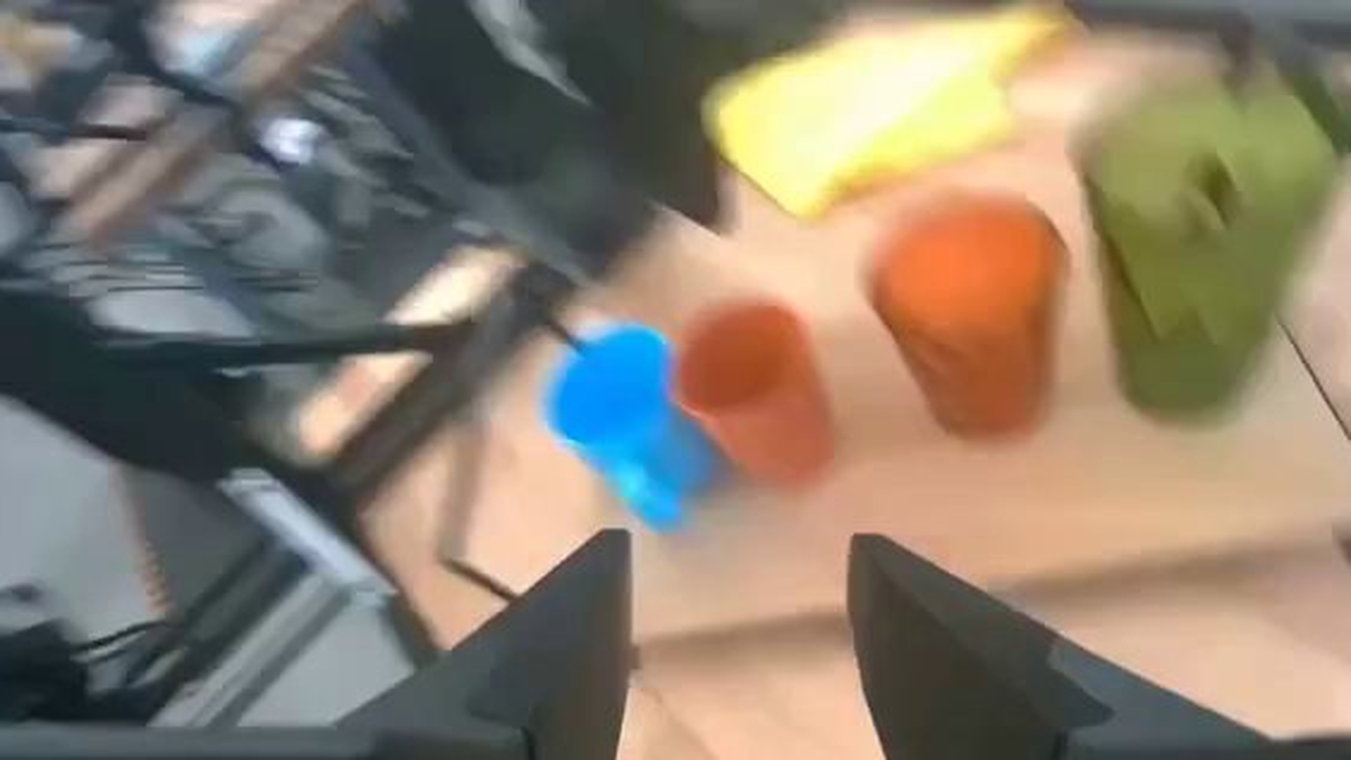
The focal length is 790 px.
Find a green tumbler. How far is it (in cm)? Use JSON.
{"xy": [1211, 166], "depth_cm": 31.9}
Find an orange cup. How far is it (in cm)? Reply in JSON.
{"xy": [747, 390], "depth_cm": 46.4}
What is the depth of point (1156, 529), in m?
0.393
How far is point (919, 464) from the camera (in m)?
0.465
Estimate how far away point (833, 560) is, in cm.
45.6
